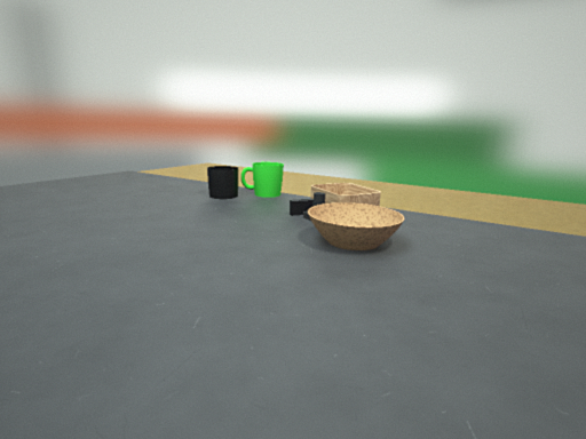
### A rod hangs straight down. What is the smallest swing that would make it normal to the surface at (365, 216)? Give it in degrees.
55

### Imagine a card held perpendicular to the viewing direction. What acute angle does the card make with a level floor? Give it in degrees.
74

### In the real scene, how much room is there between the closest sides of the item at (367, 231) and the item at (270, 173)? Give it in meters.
0.256

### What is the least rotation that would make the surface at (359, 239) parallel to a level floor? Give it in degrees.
53

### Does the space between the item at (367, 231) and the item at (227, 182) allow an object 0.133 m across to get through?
yes

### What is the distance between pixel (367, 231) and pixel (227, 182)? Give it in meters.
0.411

